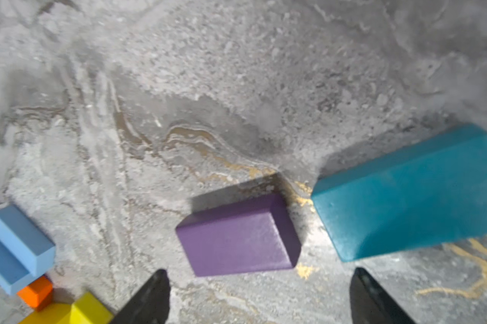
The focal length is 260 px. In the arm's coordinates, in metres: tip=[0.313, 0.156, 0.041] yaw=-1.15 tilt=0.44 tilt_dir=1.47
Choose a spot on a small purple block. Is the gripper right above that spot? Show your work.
Small purple block: pixel (239, 237)
Going straight down, the gripper lands at: (283, 248)
Offset right in the image ≈ -0.022 m
Offset up in the image ≈ 0.000 m
Image right, in the arm's axes = (cos(yaw), sin(yaw)) = (cos(-1.15), sin(-1.15)) = (0.408, -0.913)
Image up, in the arm's axes = (-sin(yaw), cos(yaw)) = (0.913, 0.408)
Move = offset right * image right + offset up * image up = -0.022 * (0.408, -0.913) + 0.000 * (0.913, 0.408) = (-0.009, 0.020) m
Goal = tip + move = (0.313, 0.156) + (-0.009, 0.020) = (0.304, 0.176) m
Distance to move = sqrt((-0.009)^2 + 0.020^2) = 0.022 m
Lined up (within 0.02 m)? 0.022 >= 0.02, so no
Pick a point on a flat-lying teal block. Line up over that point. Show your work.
Flat-lying teal block: pixel (430, 194)
Going straight down, the gripper lands at: (283, 248)
Offset right in the image ≈ 0.051 m
Offset up in the image ≈ 0.035 m
Image right, in the arm's axes = (cos(yaw), sin(yaw)) = (cos(-1.15), sin(-1.15)) = (0.408, -0.913)
Image up, in the arm's axes = (-sin(yaw), cos(yaw)) = (0.913, 0.408)
Move = offset right * image right + offset up * image up = 0.051 * (0.408, -0.913) + 0.035 * (0.913, 0.408) = (0.053, -0.032) m
Goal = tip + move = (0.313, 0.156) + (0.053, -0.032) = (0.366, 0.124) m
Distance to move = sqrt(0.053^2 + (-0.032)^2) = 0.062 m
Lined up already (within 0.02 m)? 0.062 >= 0.02, so no
